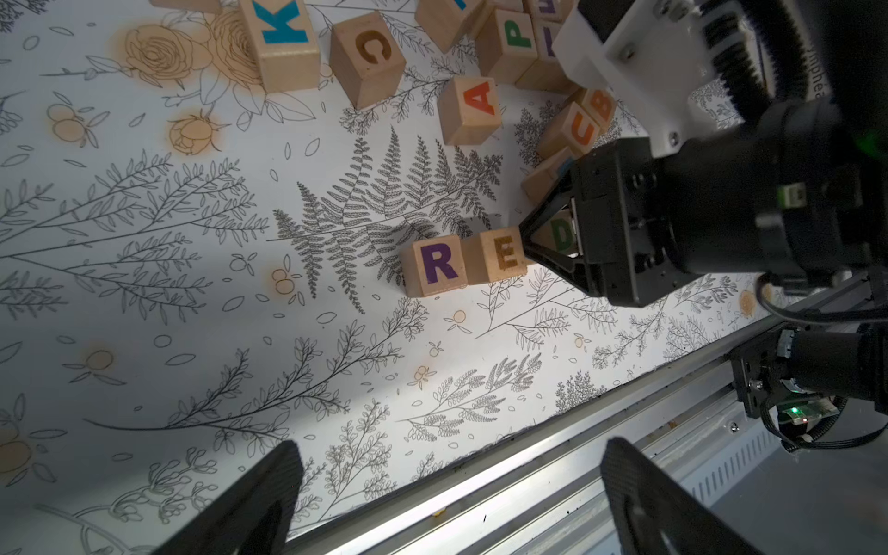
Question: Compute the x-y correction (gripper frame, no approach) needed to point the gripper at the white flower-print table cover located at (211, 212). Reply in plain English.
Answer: The sideways and vertical offset from the gripper's axis to the white flower-print table cover located at (211, 212) is 121 mm to the left and 43 mm up.

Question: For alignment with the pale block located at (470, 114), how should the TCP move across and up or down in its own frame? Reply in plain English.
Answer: The alignment correction needed for the pale block located at (470, 114) in the end effector's frame is 13 mm to the right and 84 mm up.

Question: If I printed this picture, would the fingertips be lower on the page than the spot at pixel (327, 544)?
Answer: No.

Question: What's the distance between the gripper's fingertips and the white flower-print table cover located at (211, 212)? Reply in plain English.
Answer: The straight-line distance between the gripper tips and the white flower-print table cover located at (211, 212) is 159 mm.

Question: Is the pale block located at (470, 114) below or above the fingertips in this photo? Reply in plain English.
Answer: In the photo, the pale block located at (470, 114) is above the fingertips.

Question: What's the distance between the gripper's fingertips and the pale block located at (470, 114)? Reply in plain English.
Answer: The straight-line distance between the gripper tips and the pale block located at (470, 114) is 173 mm.

